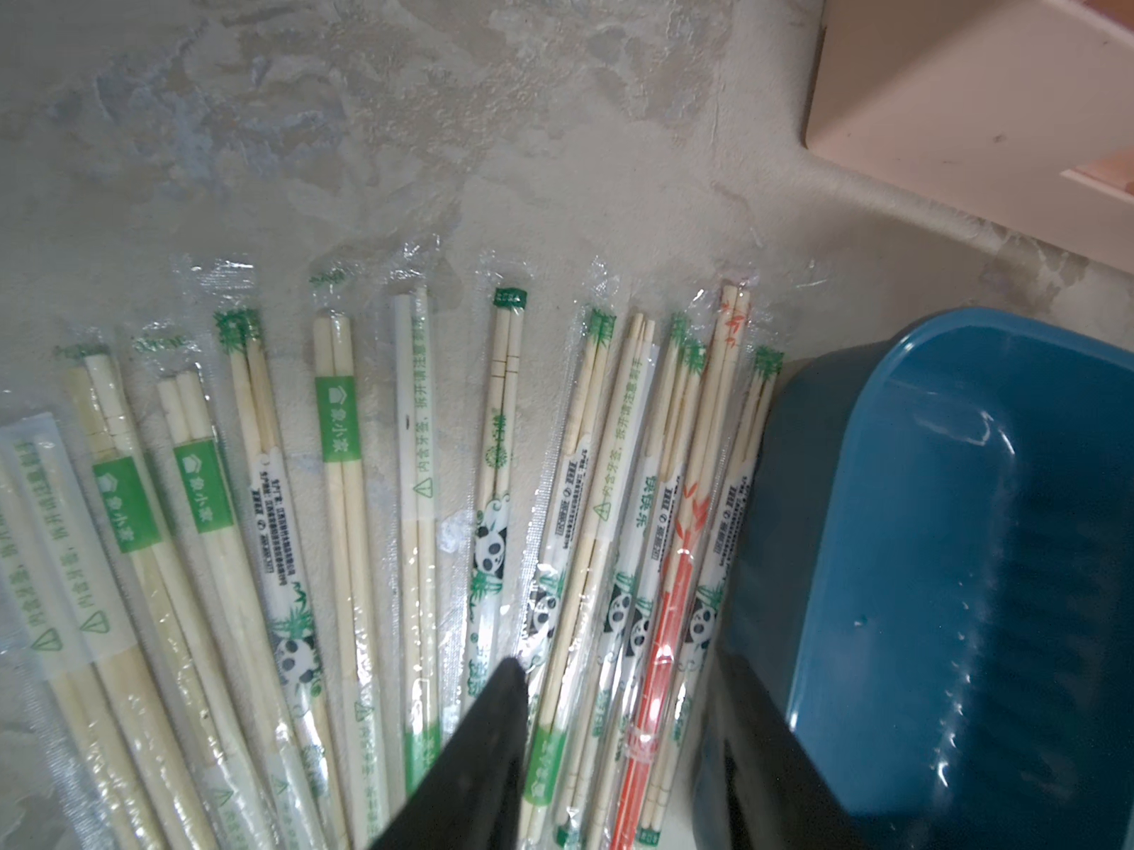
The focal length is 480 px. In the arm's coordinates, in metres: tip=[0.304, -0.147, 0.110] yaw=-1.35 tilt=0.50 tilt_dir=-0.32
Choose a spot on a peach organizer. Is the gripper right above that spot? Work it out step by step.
Peach organizer: pixel (1120, 128)
Going straight down, the gripper lands at: (563, 542)
Error right in the image ≈ 0.162 m
Error up in the image ≈ 0.129 m
Image right, in the arm's axes = (cos(yaw), sin(yaw)) = (cos(-1.35), sin(-1.35)) = (0.219, -0.976)
Image up, in the arm's axes = (-sin(yaw), cos(yaw)) = (0.976, 0.219)
Move = error right × image right + error up × image up = 0.162 × (0.219, -0.976) + 0.129 × (0.976, 0.219) = (0.161, -0.130) m
Goal = tip + move = (0.304, -0.147) + (0.161, -0.130) = (0.465, -0.277) m
Distance to move = √(0.161² + (-0.130)²) = 0.207 m
Lined up (within 0.02 m)? 0.207 ≥ 0.02, so no
